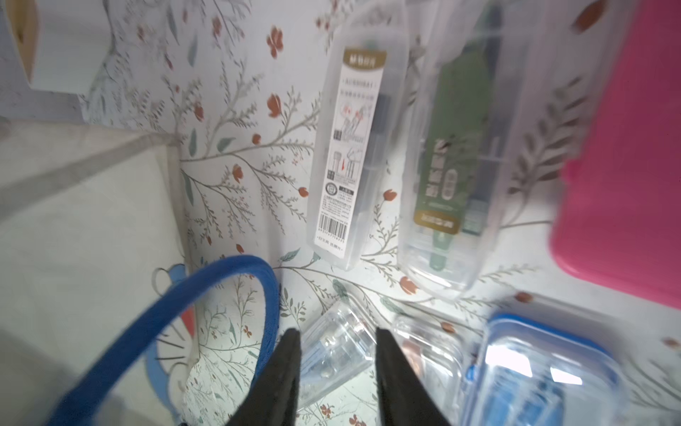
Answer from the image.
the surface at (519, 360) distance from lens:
0.114 m
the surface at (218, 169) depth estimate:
0.241 m
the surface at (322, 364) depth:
0.216 m
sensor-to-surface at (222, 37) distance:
0.200 m
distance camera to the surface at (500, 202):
0.115 m
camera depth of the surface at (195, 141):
0.254 m
